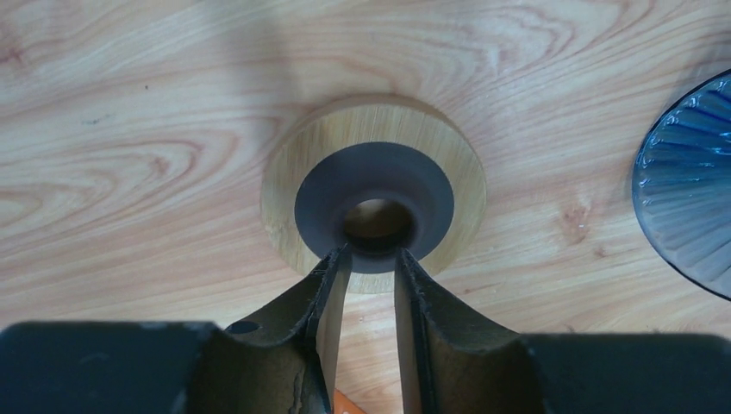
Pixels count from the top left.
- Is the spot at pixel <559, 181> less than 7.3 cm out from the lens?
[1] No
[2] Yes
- 1
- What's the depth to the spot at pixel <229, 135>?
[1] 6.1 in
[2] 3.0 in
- 1
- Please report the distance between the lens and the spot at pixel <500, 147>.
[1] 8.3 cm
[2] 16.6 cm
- 2
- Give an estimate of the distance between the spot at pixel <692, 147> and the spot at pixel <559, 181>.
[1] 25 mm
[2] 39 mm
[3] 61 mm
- 3
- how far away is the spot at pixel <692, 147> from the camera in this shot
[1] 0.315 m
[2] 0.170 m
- 2
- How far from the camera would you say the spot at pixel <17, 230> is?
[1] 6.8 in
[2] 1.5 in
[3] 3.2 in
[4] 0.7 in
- 1
